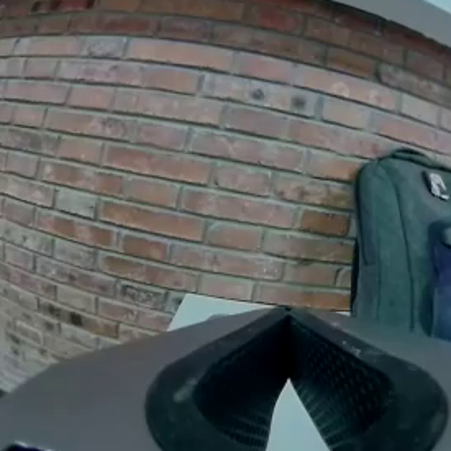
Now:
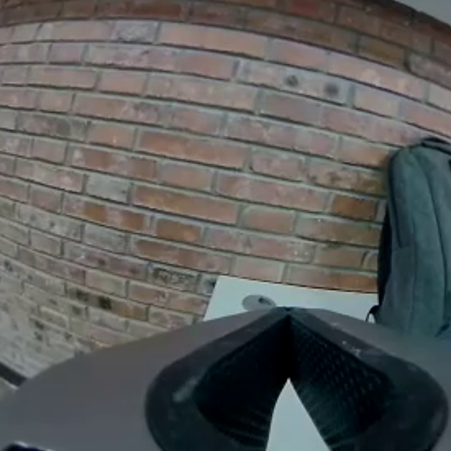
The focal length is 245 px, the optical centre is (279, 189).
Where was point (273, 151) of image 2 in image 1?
[238, 166]
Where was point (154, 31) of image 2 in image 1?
[123, 47]
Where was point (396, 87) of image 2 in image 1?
[366, 98]
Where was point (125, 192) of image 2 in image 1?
[92, 208]
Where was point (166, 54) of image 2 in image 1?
[134, 70]
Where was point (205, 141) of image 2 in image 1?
[171, 157]
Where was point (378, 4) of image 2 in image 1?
[347, 14]
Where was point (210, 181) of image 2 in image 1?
[176, 197]
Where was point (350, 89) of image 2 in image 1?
[318, 101]
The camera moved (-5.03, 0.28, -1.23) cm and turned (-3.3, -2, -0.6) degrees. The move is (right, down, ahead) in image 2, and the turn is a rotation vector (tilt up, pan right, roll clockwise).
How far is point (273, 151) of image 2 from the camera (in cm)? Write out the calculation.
Match in image 1: (238, 166)
Lens distortion: small
Without the rotation = (238, 166) rotated by (3.3, 2, 0.6) degrees = (247, 151)
Parallax in x = 247 - 273 = -26 px
Pixels from centre = 247 - 279 = -32 px
Depth = (focal length * move right - pixels from centre * move ahead) / parallax = (245 * (-5.03) - (-32) * (-1.23)) / (-26) = (-1232.35 - 39.36) / (-26) = -1271.71 / (-26) = 48.9 cm
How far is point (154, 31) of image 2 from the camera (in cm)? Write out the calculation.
Match in image 1: (123, 47)
Lens distortion: too large to triangulate
Depth by eye: about 44.2 cm
